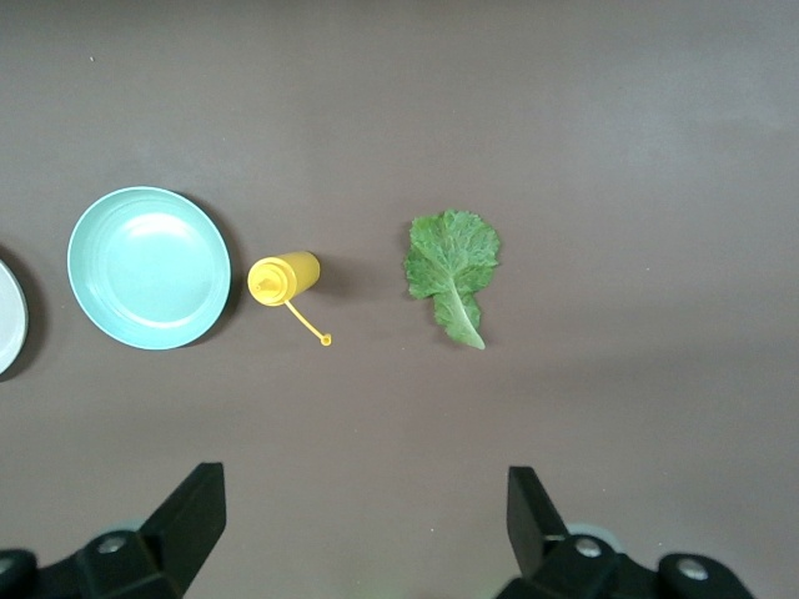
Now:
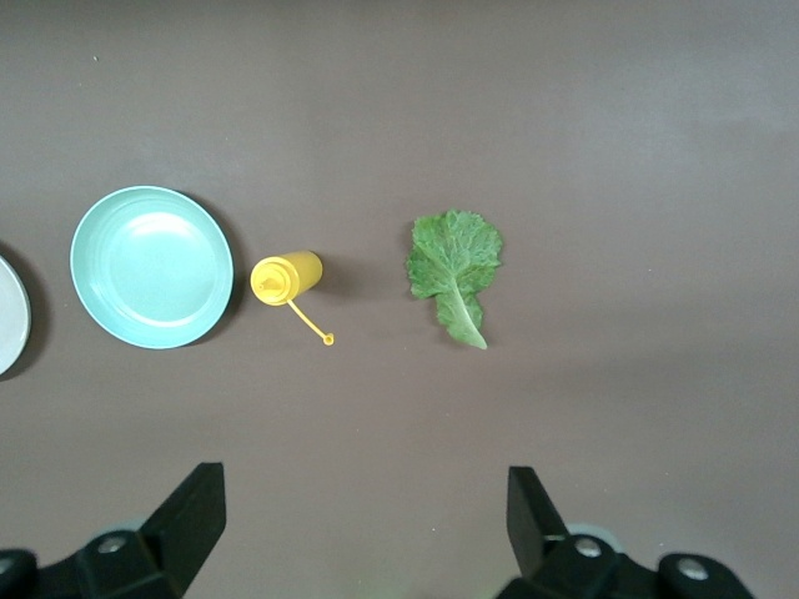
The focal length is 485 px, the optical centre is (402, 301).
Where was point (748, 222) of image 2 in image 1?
[746, 221]
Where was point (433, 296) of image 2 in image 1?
[431, 296]
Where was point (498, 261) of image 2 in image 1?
[496, 261]
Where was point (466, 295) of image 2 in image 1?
[464, 295]
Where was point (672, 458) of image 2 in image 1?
[671, 458]
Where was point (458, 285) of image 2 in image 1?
[456, 285]
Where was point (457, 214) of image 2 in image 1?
[455, 214]
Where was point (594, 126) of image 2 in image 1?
[592, 125]
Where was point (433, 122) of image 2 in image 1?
[431, 122]
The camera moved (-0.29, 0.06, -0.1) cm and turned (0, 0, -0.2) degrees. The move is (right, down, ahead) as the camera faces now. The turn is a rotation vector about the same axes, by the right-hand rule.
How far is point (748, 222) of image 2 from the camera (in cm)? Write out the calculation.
Match in image 1: (746, 221)
Lens distortion: small
Corrected for the turn = (746, 221) rotated by (0, 0, 0.2) degrees = (746, 222)
Shift in x = 746 - 748 = -2 px, too small to triangulate
Depth ≈ 59.1 cm
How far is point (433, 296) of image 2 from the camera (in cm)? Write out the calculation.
Match in image 1: (431, 296)
Lens distortion: small
Corrected for the turn = (431, 296) rotated by (0, 0, 0.2) degrees = (431, 296)
Shift in x = 431 - 433 = -2 px, too small to triangulate
Depth ≈ 61.3 cm
